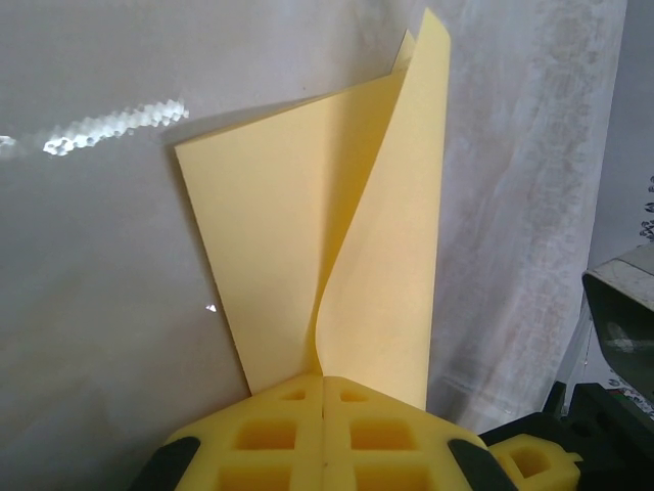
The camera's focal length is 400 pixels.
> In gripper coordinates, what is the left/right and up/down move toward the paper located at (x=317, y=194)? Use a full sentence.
Move the gripper 0.1 inches to the left and 1.8 inches up.
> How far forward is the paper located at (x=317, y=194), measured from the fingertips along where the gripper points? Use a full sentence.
Measured along the approach axis, the fingertips are short of the paper located at (x=317, y=194) by 0.4 inches.
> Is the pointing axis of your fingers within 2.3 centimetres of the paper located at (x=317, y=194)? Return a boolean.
False
